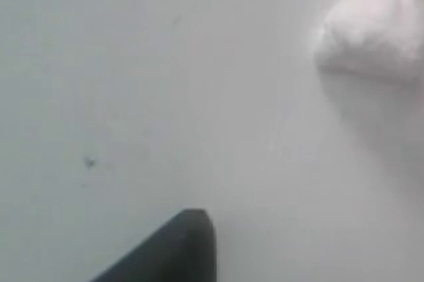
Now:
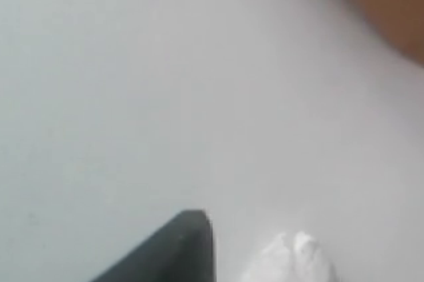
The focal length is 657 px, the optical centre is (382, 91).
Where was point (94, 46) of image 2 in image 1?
out of view
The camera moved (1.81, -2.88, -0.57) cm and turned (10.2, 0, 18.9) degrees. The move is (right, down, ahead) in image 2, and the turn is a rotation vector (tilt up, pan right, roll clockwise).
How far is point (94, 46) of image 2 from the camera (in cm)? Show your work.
Same point in image 1: out of view, so can't triangulate
Depth ≈ 15.3 cm
